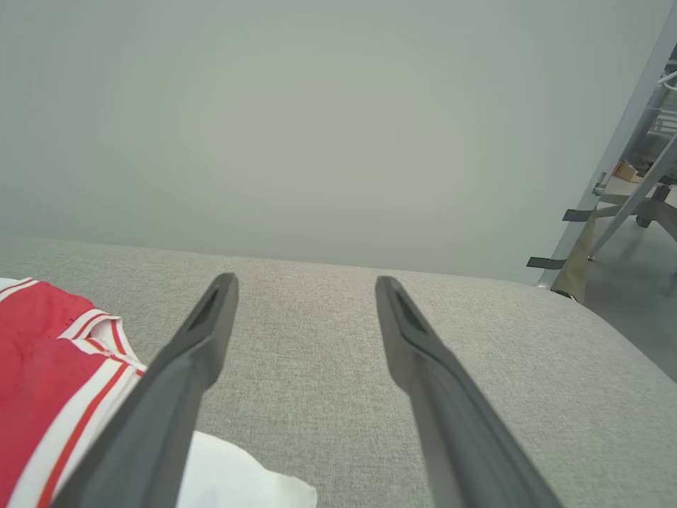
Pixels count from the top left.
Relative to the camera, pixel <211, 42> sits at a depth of 0.448m.
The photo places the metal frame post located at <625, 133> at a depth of 0.553m.
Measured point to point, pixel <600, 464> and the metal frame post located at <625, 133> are 0.524m apart.
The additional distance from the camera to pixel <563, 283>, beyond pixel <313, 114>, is 0.224m.
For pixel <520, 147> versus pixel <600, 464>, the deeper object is pixel <520, 147>.
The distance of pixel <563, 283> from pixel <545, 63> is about 0.426m.
